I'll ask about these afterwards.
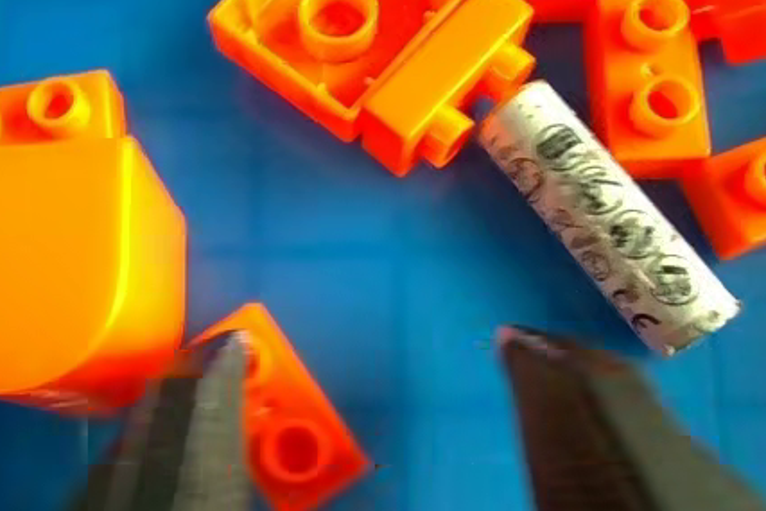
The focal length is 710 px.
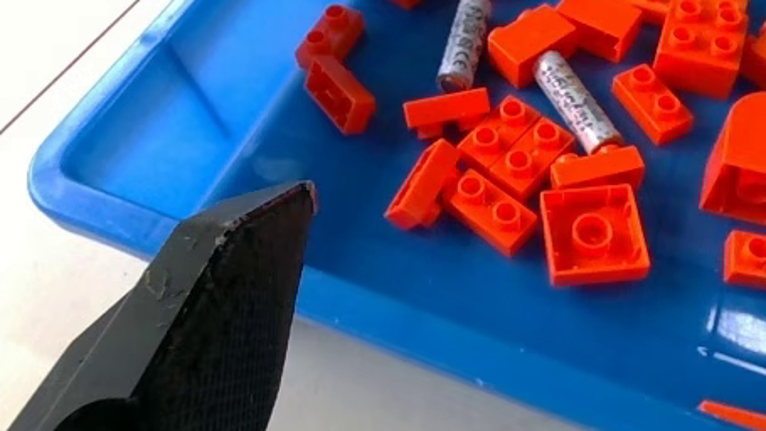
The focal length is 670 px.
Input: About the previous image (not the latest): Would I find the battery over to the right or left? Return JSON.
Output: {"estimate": "right"}
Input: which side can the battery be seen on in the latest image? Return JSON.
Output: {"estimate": "right"}
